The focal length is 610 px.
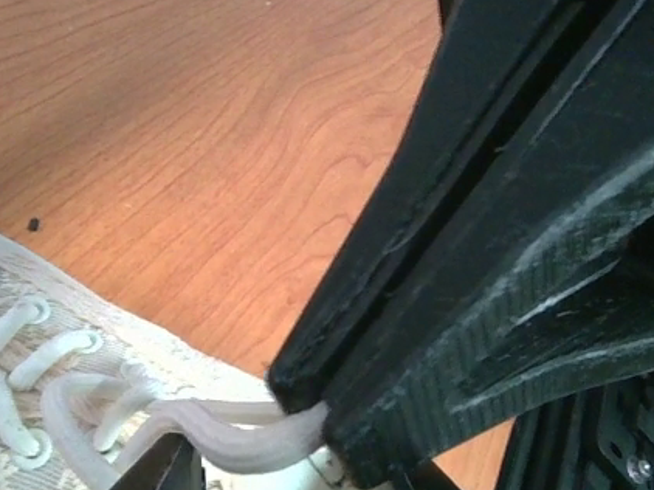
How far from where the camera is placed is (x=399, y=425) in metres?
0.069

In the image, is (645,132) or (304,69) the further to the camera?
(304,69)

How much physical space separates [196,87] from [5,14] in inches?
3.39

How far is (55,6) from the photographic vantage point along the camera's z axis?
0.837 ft

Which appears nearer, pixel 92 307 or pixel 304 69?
pixel 92 307

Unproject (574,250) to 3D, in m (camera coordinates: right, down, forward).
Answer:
(0.026, 0.001, 0.066)

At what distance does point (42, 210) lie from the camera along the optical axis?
0.712 ft

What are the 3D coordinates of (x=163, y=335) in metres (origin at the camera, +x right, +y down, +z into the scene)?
(-0.045, 0.025, 0.165)

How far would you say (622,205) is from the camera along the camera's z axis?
6.5cm

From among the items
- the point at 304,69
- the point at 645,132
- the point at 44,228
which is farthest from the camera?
the point at 304,69

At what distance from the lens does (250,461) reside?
7.7cm

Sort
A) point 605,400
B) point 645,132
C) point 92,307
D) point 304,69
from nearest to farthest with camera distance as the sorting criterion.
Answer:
point 645,132
point 92,307
point 304,69
point 605,400

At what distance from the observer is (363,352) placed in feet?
0.228

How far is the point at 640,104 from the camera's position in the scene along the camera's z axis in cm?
6.4

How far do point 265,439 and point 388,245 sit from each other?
29 mm

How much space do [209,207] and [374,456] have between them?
20.7 centimetres

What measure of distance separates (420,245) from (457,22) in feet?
0.102

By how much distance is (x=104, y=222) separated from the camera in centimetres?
23.0

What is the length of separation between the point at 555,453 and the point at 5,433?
302 mm

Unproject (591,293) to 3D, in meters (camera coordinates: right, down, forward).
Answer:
(0.040, 0.007, 0.095)

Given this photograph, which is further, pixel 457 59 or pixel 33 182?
pixel 33 182

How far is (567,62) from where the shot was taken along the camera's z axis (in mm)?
78

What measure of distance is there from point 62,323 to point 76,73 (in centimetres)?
13.8
